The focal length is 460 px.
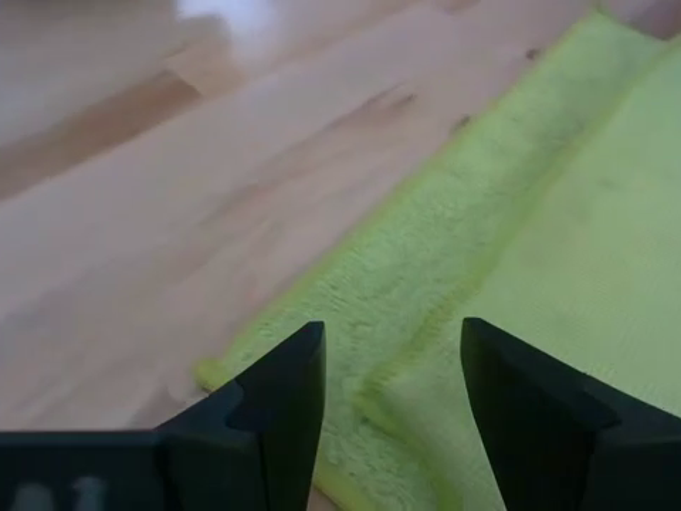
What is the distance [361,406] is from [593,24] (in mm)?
267

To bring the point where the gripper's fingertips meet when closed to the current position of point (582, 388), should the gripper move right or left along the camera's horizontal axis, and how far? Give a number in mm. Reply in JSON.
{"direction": "right", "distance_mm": 24}

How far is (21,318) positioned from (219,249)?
5.8 cm

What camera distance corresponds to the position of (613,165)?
0.185 metres

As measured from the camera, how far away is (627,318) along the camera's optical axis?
0.146 metres

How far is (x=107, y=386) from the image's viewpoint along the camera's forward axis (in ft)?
0.396

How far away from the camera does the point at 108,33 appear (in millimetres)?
218

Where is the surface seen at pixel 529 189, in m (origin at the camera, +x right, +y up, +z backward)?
(0.074, 0.026, -0.177)

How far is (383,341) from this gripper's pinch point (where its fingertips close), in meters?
0.026

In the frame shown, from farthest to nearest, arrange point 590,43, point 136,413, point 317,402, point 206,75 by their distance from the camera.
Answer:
point 590,43 → point 206,75 → point 136,413 → point 317,402

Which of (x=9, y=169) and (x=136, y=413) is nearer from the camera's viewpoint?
(x=136, y=413)

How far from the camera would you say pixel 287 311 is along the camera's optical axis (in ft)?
0.452

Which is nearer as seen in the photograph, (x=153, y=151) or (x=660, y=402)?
(x=660, y=402)

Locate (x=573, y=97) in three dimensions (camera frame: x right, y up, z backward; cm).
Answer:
(11.2, 7.6, -21.8)

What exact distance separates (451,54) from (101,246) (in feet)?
0.611

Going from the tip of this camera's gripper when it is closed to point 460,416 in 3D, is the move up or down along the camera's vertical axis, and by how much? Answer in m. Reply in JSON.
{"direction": "down", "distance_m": 0.023}

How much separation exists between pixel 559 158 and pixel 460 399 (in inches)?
4.67

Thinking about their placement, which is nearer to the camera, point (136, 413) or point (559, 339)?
point (136, 413)

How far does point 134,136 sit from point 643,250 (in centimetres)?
19.5

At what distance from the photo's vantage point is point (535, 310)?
0.144 metres

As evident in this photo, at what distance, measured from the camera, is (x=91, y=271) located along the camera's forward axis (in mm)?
141

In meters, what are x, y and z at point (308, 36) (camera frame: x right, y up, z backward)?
(-0.016, 0.110, -0.231)

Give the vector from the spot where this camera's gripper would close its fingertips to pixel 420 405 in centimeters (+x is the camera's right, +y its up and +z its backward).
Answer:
(1.0, -2.0, -1.5)

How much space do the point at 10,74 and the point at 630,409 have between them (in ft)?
0.797

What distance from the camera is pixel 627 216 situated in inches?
6.76

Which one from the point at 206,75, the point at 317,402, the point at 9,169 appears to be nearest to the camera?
the point at 317,402

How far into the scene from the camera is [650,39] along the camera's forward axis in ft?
0.849
